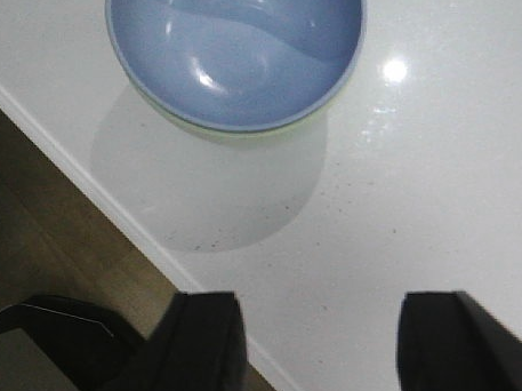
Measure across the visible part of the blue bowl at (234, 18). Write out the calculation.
True size ≈ 12.6 cm
Edge pixels: (109, 27), (361, 27)
Size in pixels = 361 − 109 = 252 px
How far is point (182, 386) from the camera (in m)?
0.080
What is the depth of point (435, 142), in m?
0.341
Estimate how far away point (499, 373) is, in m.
0.080
